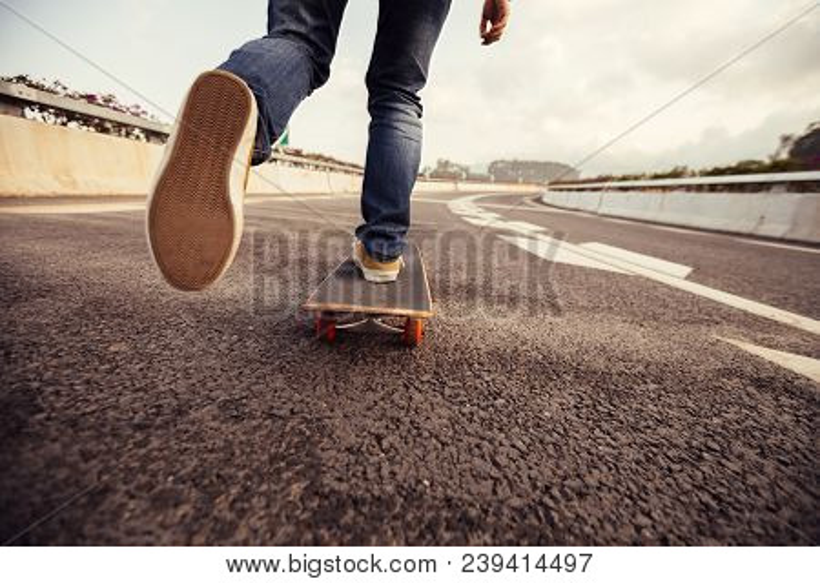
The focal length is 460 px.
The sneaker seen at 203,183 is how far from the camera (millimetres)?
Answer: 587 mm
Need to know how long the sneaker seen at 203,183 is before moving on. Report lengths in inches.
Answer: 11.0 in
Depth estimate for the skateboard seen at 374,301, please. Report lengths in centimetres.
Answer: 69.0 cm
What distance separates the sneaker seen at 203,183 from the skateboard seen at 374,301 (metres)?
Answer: 0.278 m
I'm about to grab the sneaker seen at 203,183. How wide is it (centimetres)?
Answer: 11.0 cm
